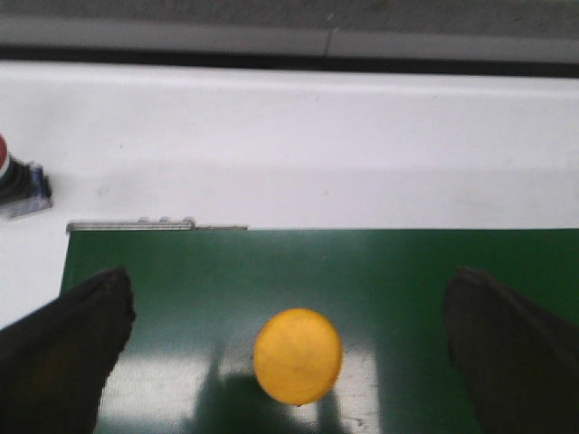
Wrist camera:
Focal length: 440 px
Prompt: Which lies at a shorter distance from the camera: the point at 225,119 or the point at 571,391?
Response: the point at 571,391

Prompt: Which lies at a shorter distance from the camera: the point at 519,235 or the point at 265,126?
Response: the point at 519,235

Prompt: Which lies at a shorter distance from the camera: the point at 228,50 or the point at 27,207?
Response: the point at 27,207

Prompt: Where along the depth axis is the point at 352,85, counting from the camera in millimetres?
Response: roughly 400 mm

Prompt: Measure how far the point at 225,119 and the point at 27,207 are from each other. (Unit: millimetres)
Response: roughly 165 mm

